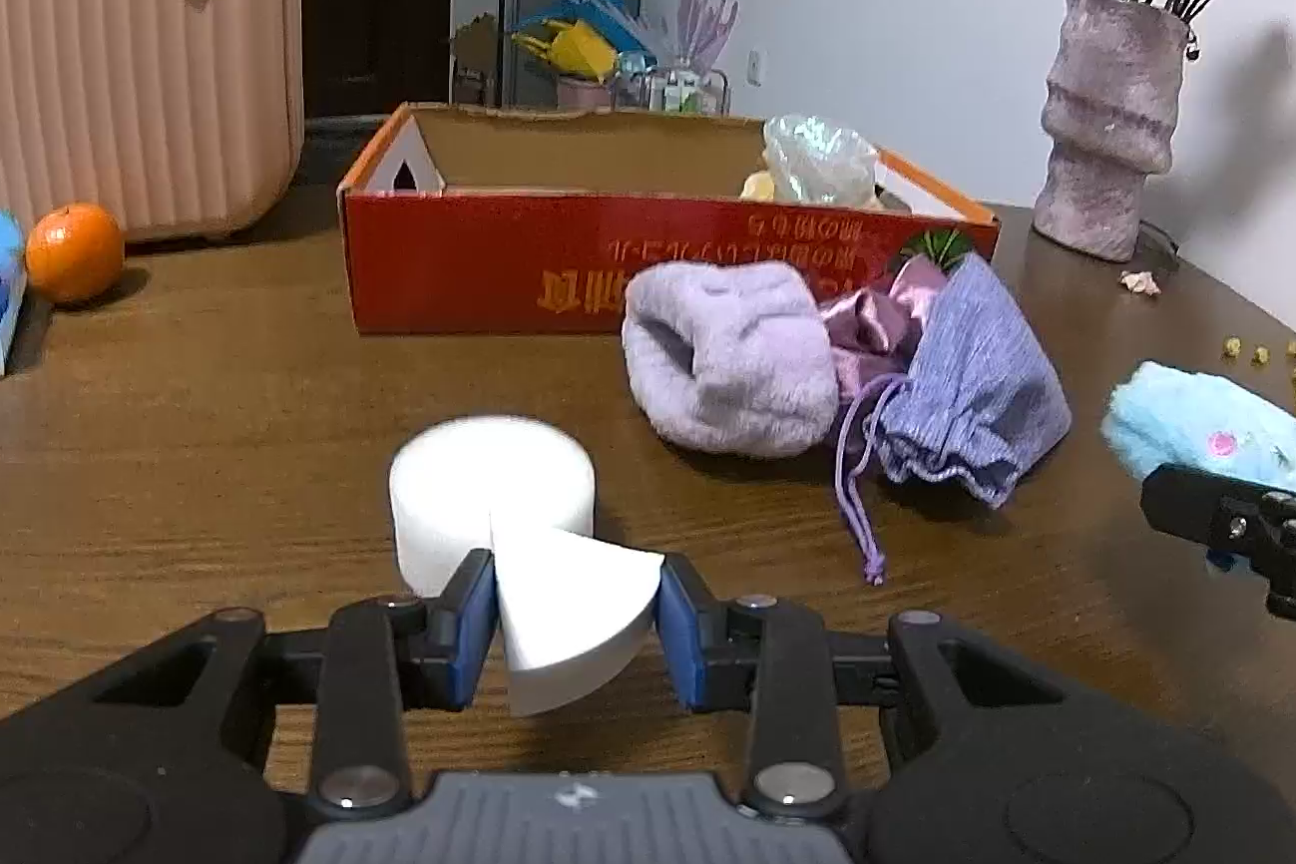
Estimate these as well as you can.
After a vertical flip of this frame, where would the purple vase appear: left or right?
Right
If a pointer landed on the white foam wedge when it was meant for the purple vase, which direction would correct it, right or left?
Right
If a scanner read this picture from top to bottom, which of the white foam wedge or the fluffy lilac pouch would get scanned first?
The fluffy lilac pouch
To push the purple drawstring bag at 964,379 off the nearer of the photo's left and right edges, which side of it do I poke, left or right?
Left
